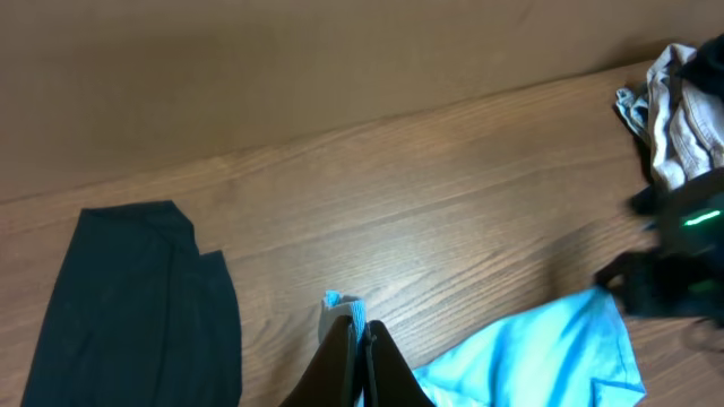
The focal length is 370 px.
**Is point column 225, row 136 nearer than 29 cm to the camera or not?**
No.

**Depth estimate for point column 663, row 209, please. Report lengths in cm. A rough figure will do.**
It's roughly 30 cm from the lens.

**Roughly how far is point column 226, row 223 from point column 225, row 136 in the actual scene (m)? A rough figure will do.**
The distance is about 0.12 m.

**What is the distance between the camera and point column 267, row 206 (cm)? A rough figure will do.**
Around 52 cm.

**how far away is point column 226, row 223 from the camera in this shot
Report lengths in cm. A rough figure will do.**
Around 51 cm.

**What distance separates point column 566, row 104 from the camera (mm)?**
Maybe 636 mm.

